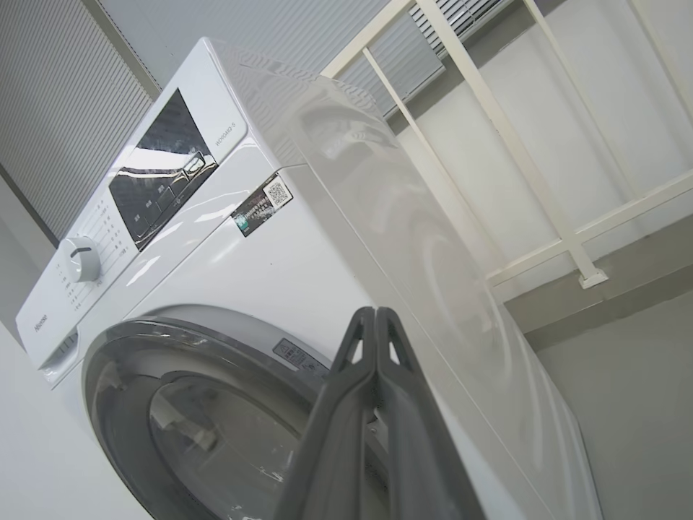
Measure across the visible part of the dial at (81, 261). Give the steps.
Physical span: about 5.5 cm
Endpoints: (75, 237), (86, 281)
Apparent span = sqrt((86 - 75)^2 + (281 - 237)^2) = 45 px
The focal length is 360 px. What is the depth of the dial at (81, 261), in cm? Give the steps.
Depth = focal length * physical span / apparent span = 360 * 5.5 / 45 = 44.0 cm
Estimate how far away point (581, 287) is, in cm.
99.9
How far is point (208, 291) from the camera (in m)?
0.354
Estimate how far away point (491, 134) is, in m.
1.012
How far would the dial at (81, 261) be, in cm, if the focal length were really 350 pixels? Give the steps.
Depth = focal length * physical span / apparent span = 350 * 5.5 / 45 = 42.8 cm
